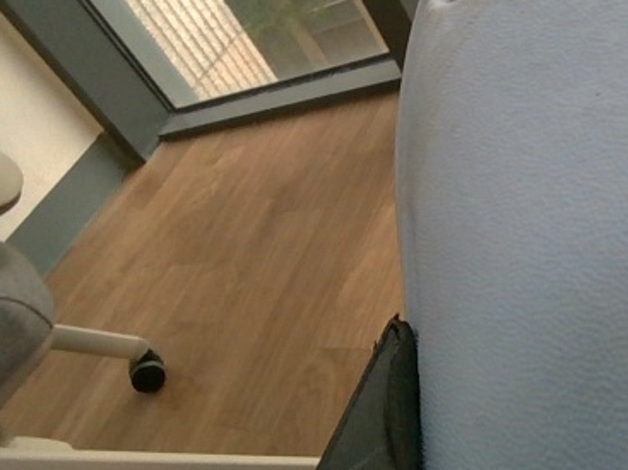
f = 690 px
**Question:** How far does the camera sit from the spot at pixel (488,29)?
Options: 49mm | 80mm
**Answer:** 80mm

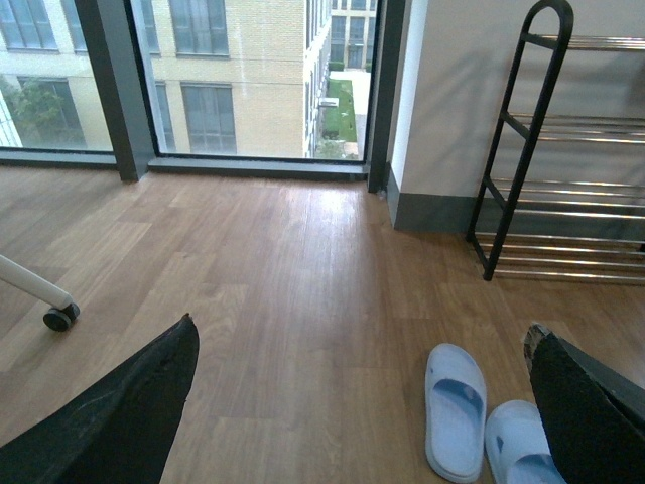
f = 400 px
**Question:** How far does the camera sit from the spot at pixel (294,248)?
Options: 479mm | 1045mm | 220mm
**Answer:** 1045mm

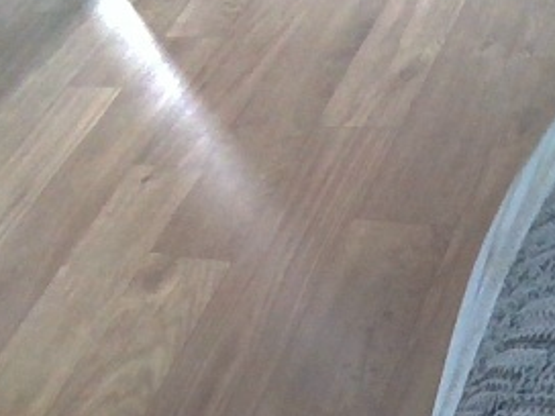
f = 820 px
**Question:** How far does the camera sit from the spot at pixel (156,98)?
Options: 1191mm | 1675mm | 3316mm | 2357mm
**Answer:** 1191mm

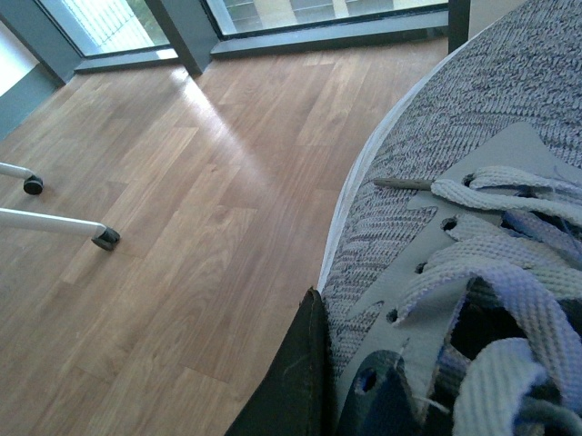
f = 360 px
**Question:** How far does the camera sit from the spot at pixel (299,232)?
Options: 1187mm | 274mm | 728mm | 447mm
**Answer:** 728mm

